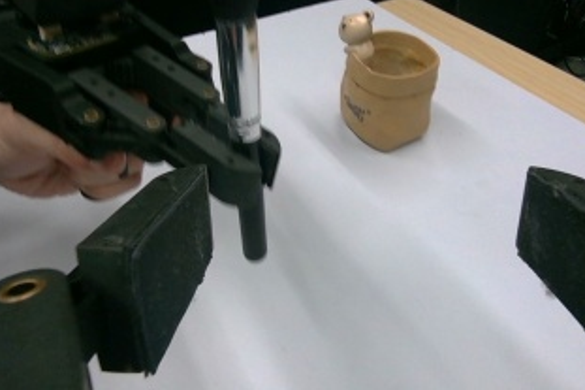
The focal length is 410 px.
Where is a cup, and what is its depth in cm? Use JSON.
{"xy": [388, 87], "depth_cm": 30.2}
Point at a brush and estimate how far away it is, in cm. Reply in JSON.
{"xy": [243, 98], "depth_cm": 14.7}
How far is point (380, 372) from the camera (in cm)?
22.1
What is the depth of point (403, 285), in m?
0.259
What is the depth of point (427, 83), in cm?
31.5
